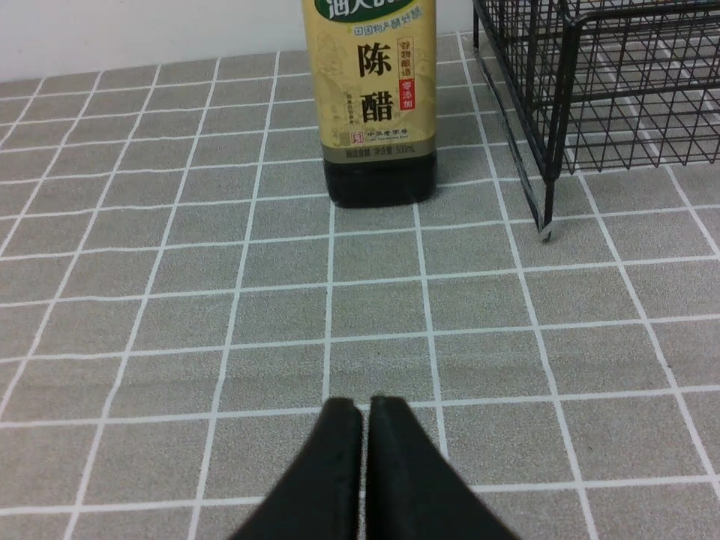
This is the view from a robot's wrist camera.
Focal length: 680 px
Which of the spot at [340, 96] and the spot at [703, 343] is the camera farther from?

Of the pair the spot at [340, 96] and the spot at [703, 343], the one farther out is the spot at [340, 96].

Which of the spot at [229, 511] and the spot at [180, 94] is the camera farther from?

Of the pair the spot at [229, 511] and the spot at [180, 94], the one farther out is the spot at [180, 94].

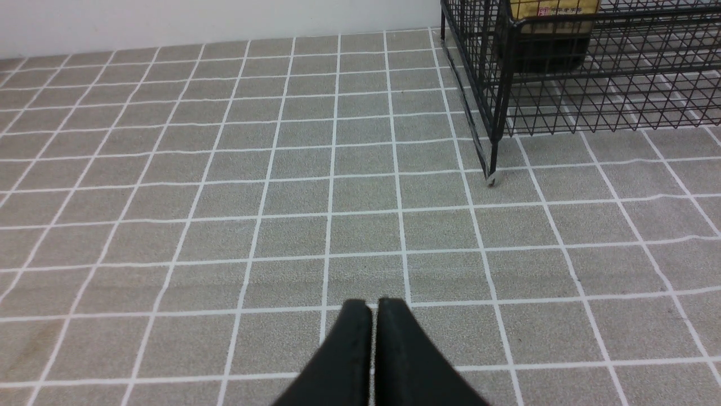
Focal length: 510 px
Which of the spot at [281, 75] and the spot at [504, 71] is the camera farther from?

Of the pair the spot at [281, 75] and the spot at [504, 71], the one farther out is the spot at [281, 75].

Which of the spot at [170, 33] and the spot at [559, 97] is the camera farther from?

Of the pair the spot at [170, 33] and the spot at [559, 97], the one farther out is the spot at [170, 33].

